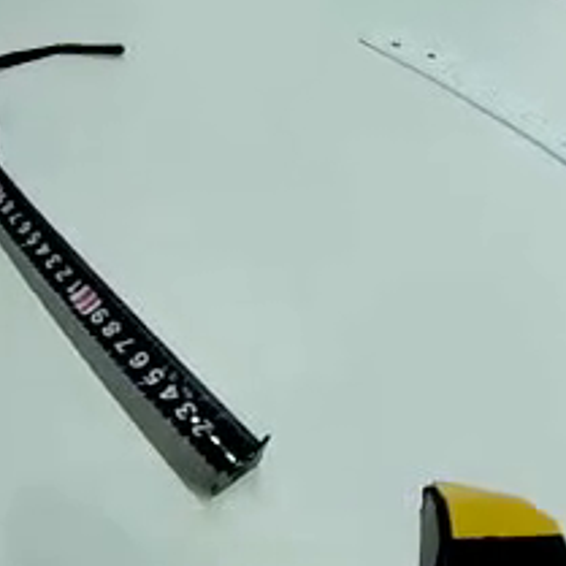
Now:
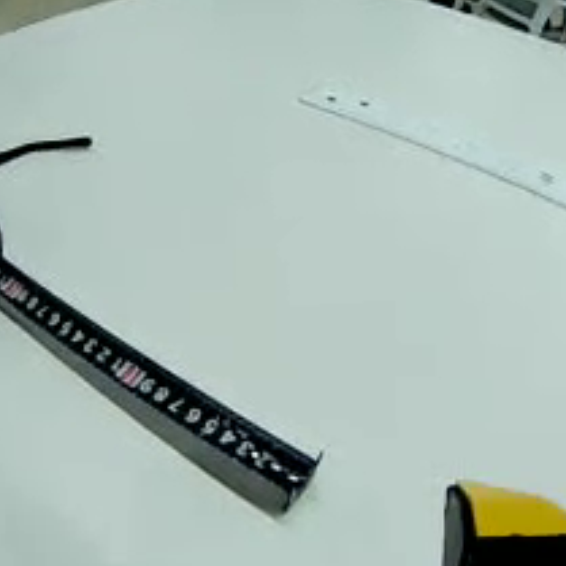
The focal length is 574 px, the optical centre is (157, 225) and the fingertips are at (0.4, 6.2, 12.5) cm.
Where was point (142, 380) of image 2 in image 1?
[95, 309]
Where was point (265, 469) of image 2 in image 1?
[201, 439]
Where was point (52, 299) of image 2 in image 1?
[27, 206]
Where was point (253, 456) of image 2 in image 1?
[192, 421]
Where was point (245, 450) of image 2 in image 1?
[185, 413]
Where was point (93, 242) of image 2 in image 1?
[94, 153]
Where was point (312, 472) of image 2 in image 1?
[255, 456]
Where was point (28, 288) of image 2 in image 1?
[7, 191]
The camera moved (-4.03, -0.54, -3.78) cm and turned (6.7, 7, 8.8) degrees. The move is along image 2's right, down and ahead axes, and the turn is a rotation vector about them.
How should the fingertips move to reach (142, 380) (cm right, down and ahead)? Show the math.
In image 1: (95, 309)
Lens distortion: small
With the camera's turn undone = (95, 309) rotated by (-6.7, -7, -8.8) degrees = (40, 396)
Parallax in x = 40 - 142 = -102 px
Pixels from centre = 40 - 157 = -117 px
Depth = (focal length · move right - pixels from centre · move ahead) / parallax = (574 · (-4.03) - (-117) · (-3.78)) / (-102) = (-2313.22 - 442.26) / (-102) = -2755.48 / (-102) = 27.0 cm
Right of the camera ≈ -0.7 cm
Down from the camera ≈ 7.5 cm
From the fingertips = (right, down, depth) - fingertips = (-0.7, 7.5, 27.0) - (0.4, 6.2, 12.5) = (-1.1, 1.3, 14.5) cm
If I closed now, would that point be between the fingertips? no
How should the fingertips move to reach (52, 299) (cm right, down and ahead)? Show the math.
In image 1: (27, 206)
Lens distortion: small
With the camera's turn undone = (27, 206) rotated by (-6.7, -7, -8.8) degrees = (-46, 300)
Parallax in x = -46 - 52 = -98 px
Pixels from centre = -46 - 157 = -203 px
Depth = (focal length · move right - pixels from centre · move ahead) / parallax = (574 · (-4.03) - (-203) · (-3.78)) / (-98) = (-2313.22 - 767.34) / (-98) = -3080.56 / (-98) = 31.4 cm
Right of the camera = (x - centre x) · depth / focal length = (52 - 157) · 31.4 / 574 = -5.7 cm
Down from the camera = (y - centre y) · depth / focal length = (299 - 225) · 31.4 / 574 = 4.0 cm
From the fingertips = (right, down, depth) - fingertips = (-5.7, 4.0, 31.4) - (0.4, 6.2, 12.5) = (-6.1, -2.2, 18.9) cm
If I closed now, would that point be between the fingertips? no
